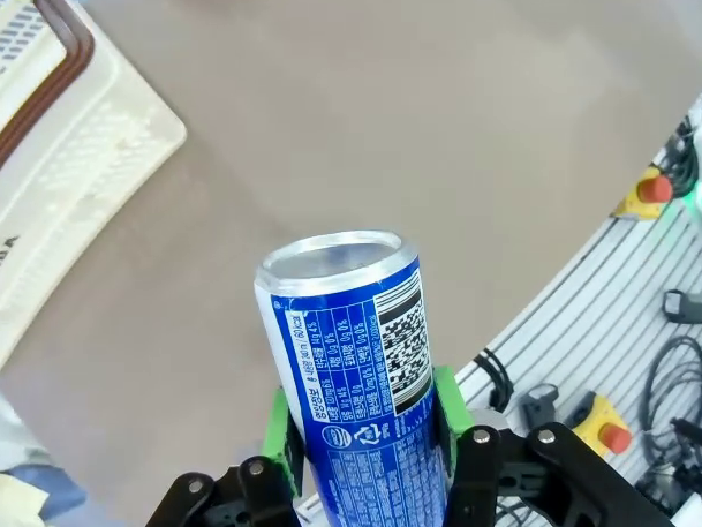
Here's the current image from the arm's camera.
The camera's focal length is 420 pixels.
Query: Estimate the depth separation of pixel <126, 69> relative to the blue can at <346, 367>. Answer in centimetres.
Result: My estimate is 11.5 centimeters.
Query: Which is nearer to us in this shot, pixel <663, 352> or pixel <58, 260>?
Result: Going with pixel <58, 260>.
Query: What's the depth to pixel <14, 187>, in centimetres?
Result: It's about 20.3 centimeters away.
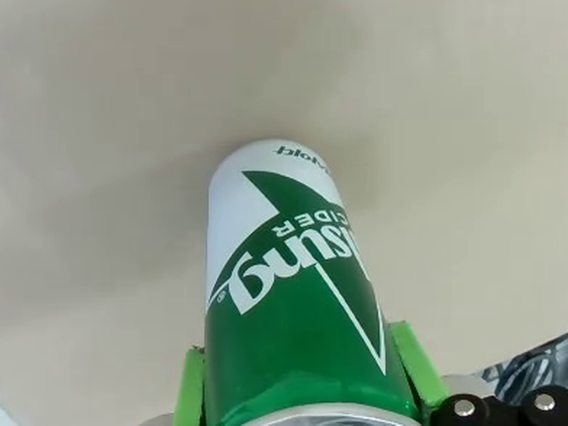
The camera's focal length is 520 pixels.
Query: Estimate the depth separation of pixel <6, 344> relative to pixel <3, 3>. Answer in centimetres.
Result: My estimate is 7.9 centimeters.
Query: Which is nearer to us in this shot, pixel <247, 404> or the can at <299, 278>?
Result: Going with pixel <247, 404>.
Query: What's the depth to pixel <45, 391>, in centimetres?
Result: It's about 26.5 centimeters away.
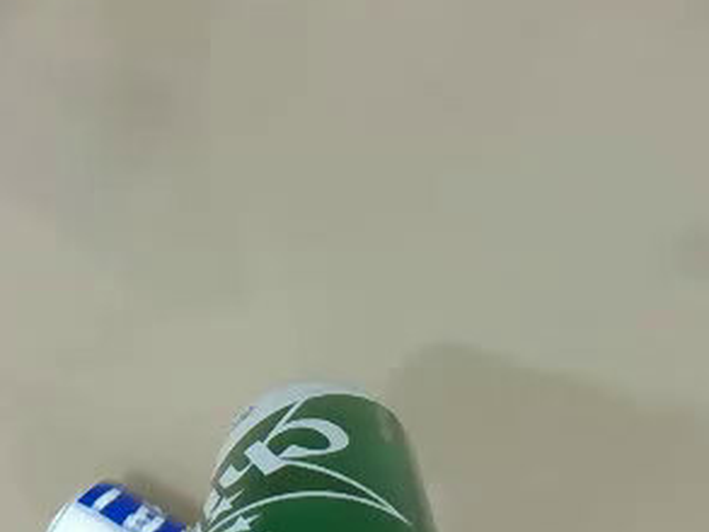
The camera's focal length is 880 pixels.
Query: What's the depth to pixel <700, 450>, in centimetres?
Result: It's about 28.6 centimeters away.
